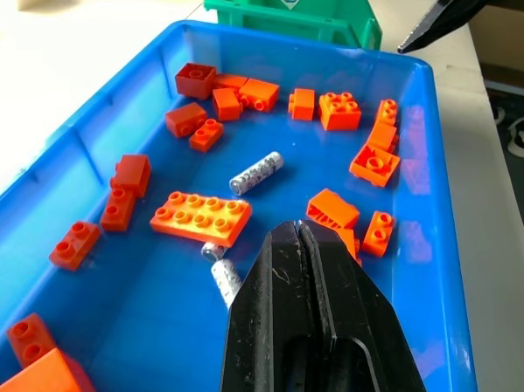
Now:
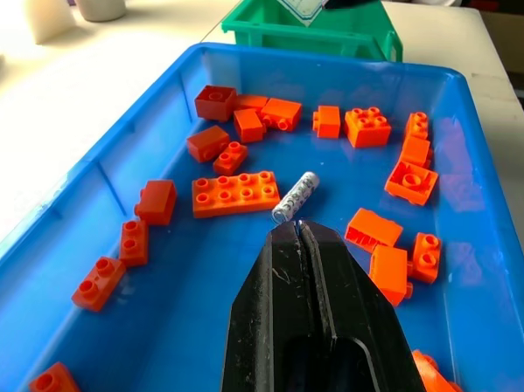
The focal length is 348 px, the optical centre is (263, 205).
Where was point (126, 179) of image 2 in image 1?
[103, 149]
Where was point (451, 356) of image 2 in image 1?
hidden
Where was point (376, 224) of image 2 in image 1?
[336, 201]
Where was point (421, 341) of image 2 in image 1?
hidden
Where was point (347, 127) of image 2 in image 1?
[320, 111]
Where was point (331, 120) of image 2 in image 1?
[305, 103]
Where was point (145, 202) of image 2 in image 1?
[120, 175]
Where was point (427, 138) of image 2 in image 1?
[394, 124]
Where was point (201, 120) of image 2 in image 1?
[181, 96]
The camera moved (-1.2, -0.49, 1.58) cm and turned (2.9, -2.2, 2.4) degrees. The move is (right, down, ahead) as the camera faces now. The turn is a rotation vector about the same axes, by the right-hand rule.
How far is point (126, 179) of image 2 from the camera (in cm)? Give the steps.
In image 1: (103, 149)
Lens distortion: small
With the camera's turn undone = (103, 149) rotated by (-2.9, 2.2, -2.4) degrees = (118, 174)
Parallax in x = 118 - 126 = -8 px, too small to triangulate
Depth ~ 22.6 cm
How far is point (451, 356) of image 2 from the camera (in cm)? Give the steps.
In image 1: hidden, so can't triangulate
Depth ~ 16.8 cm
